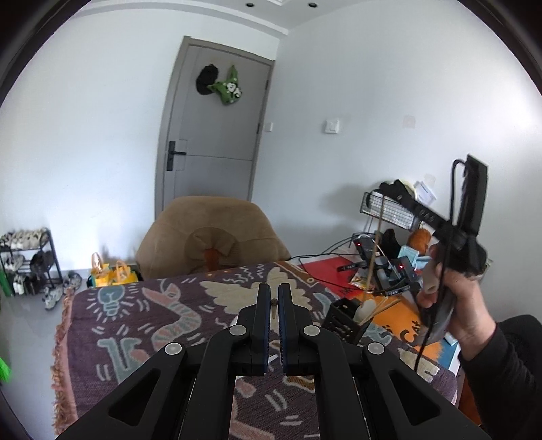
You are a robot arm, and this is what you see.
camera to the black utensil holder at (x=342, y=323) distance pls
Answer: About 32 cm
What distance is there between the patterned tablecloth at (x=134, y=324) and the black utensil holder at (x=342, y=323)?
Answer: About 41 cm
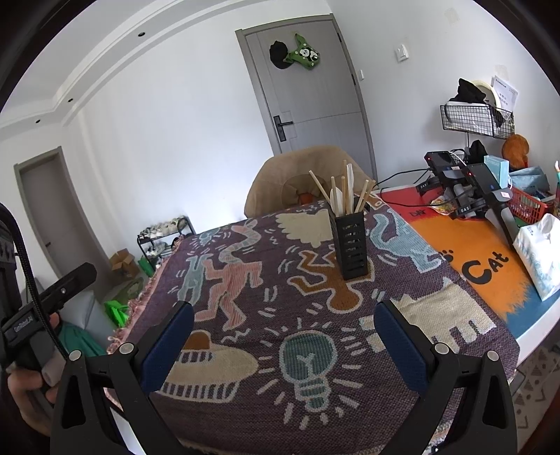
camera to the black slotted utensil holder at (x=351, y=245) distance pls
Answer: About 33 cm
What distance is there between the black slotted utensil holder at (x=351, y=245) and the patterned purple blanket at (x=273, y=291)?
Answer: About 16 cm
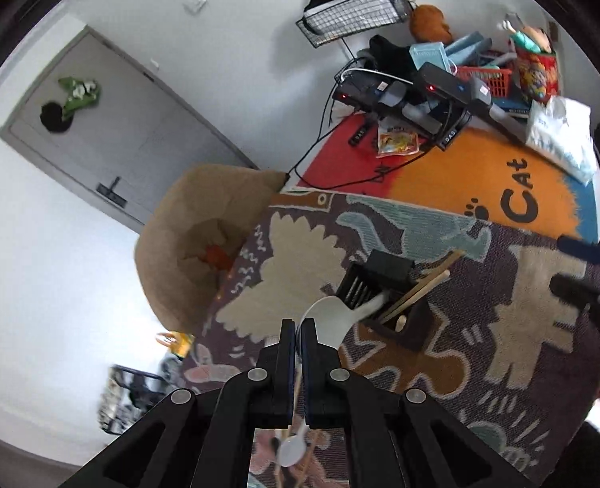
camera to the black utensil holder at (x=386, y=300) distance pls
Answer: About 20 cm
What distance is there between the spot at pixel (x=156, y=345) and the white spoon at (x=334, y=316)?
Answer: About 195 cm
